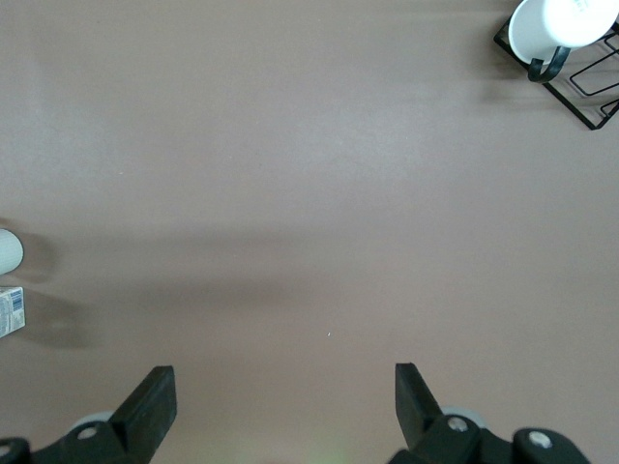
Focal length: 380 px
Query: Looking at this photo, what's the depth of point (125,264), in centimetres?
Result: 63 centimetres.
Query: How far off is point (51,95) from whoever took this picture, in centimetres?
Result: 59 centimetres.
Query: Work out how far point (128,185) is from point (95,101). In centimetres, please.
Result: 14 centimetres.
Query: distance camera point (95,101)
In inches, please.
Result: 23 inches.
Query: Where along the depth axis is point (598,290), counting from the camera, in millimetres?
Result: 635 millimetres.
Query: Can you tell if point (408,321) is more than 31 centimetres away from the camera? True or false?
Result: True.
